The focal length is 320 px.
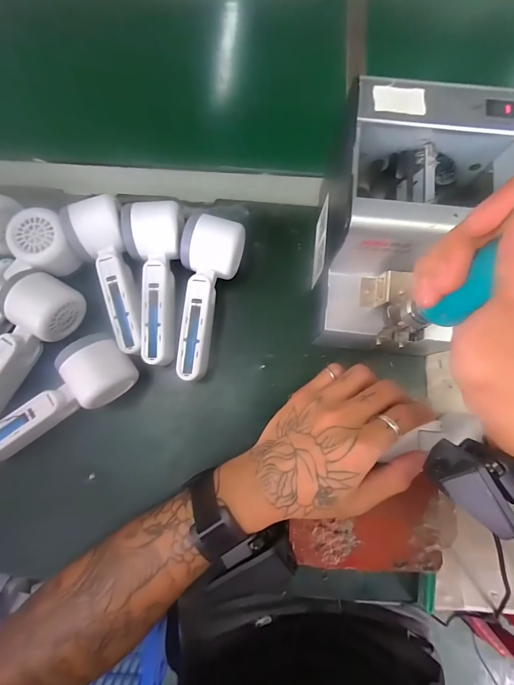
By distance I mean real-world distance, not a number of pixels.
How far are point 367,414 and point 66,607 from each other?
0.870 ft

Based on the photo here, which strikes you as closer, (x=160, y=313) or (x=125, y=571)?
(x=125, y=571)

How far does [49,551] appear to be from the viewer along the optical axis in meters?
0.461

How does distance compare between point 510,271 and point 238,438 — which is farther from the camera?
point 238,438

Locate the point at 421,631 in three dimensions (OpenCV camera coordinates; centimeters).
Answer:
(20.8, 36.6, 40.4)

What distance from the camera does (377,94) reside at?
0.742ft

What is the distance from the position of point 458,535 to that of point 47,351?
0.450m

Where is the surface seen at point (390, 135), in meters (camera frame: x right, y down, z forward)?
(0.100, -0.154, 0.237)

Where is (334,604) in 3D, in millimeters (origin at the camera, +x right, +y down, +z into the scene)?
(92, 312, 379)

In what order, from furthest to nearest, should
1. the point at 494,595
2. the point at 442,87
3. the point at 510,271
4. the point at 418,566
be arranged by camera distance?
the point at 494,595 → the point at 418,566 → the point at 442,87 → the point at 510,271

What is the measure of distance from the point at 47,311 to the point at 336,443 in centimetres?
28.1

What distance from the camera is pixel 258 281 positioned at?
0.361m

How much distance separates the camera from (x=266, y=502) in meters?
0.241

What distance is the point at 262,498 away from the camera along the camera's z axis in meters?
0.242

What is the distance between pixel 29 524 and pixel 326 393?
0.442m

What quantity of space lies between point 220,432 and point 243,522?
110mm

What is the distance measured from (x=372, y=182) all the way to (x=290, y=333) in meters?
0.170

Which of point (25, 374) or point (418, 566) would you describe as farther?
point (25, 374)

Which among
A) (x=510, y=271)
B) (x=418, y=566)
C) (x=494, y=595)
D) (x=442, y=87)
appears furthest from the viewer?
(x=494, y=595)

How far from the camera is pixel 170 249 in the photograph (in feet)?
1.061

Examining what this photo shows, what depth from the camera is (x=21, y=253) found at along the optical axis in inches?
11.94

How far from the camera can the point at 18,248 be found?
301 mm

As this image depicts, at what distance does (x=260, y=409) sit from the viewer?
35.1 centimetres
